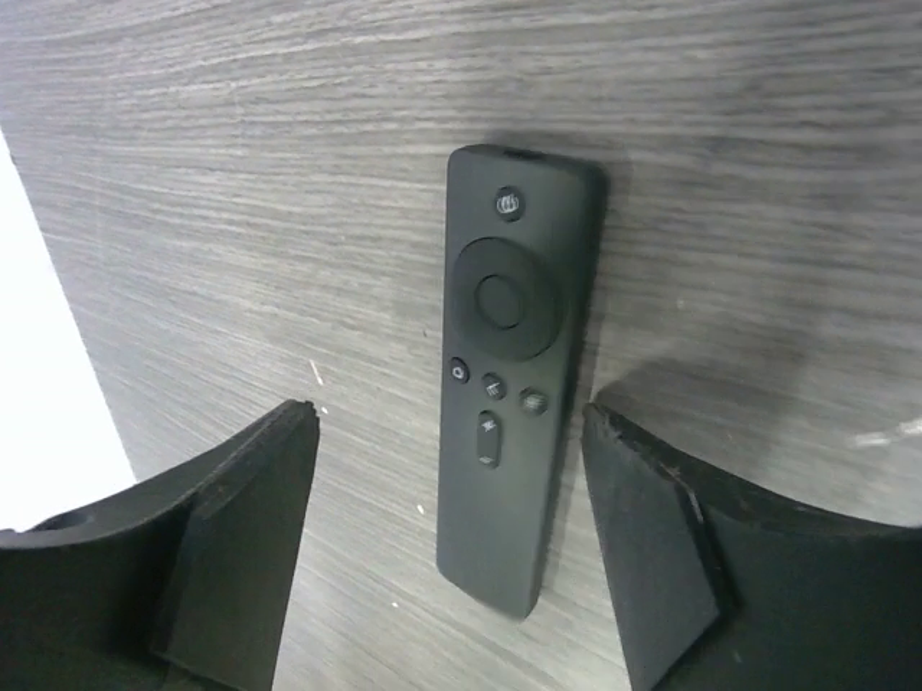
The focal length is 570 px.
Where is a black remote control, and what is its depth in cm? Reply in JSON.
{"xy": [526, 212], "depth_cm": 12.7}
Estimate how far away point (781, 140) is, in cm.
10.4
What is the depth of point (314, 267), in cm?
20.2
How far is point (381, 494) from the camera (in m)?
0.23
